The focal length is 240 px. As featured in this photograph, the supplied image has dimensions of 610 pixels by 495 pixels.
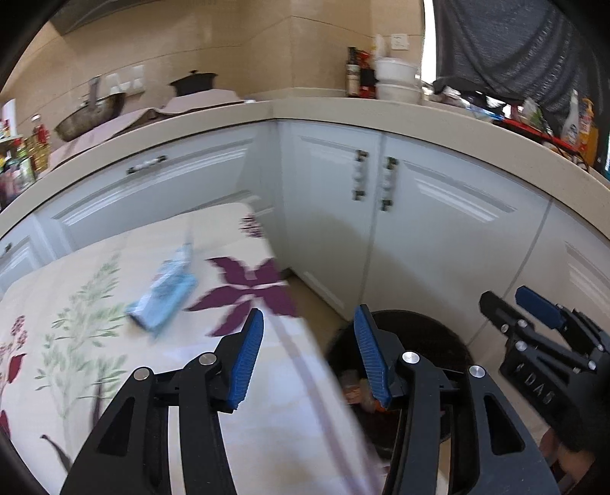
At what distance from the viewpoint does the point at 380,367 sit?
0.078 m

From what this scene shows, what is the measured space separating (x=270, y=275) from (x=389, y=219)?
0.347 meters

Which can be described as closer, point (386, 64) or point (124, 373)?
point (124, 373)

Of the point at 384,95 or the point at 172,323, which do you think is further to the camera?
the point at 384,95

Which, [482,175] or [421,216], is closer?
[482,175]

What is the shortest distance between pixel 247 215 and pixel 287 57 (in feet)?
2.290

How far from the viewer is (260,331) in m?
0.115

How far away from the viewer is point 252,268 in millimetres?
260

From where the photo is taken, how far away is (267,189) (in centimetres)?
78.7

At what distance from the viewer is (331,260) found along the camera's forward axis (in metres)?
0.753

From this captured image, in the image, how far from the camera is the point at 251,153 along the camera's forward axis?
0.673 metres

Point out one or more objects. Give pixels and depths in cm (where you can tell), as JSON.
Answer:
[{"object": "light-blue flat packet", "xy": [164, 297], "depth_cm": 20.4}, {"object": "dark lidded pot", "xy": [193, 82], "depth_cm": 60.8}, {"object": "flower-print tablecloth", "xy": [114, 362]}, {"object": "wok", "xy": [88, 114]}, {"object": "beige countertop", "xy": [343, 110], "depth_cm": 42.8}]

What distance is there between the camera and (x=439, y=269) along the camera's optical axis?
17.11 inches

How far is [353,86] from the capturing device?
0.706 meters

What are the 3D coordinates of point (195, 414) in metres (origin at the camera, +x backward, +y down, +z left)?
(-0.049, 0.045, 0.032)

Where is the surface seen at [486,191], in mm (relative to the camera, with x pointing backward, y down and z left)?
(-291, -106, -293)

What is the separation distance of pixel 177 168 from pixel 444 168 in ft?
2.112

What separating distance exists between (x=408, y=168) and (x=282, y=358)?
0.404 m
